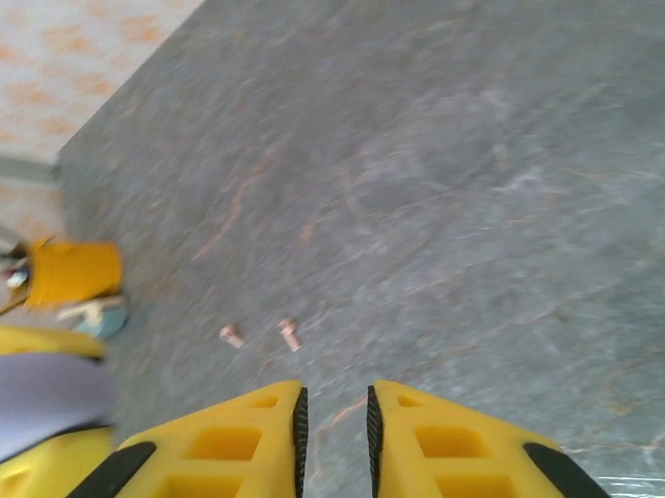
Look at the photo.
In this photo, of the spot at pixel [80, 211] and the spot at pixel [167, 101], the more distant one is the spot at pixel [80, 211].
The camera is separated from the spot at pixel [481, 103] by 31 centimetres.
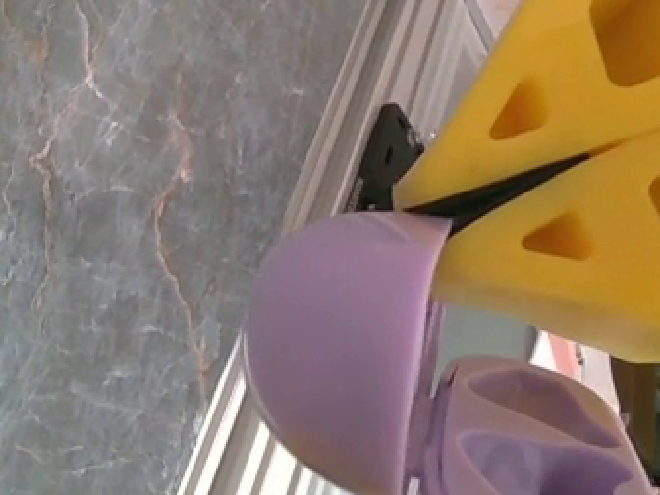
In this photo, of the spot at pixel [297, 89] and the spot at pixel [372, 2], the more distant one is the spot at pixel [372, 2].
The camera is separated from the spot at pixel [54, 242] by 33 centimetres.
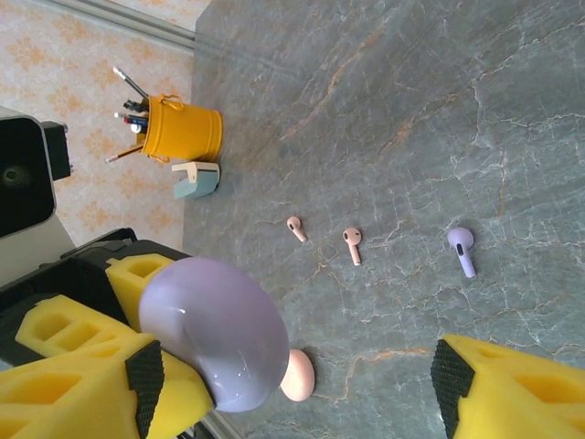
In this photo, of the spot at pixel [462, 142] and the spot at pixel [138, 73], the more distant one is the spot at pixel [138, 73].
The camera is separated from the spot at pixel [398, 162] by 29 centimetres.
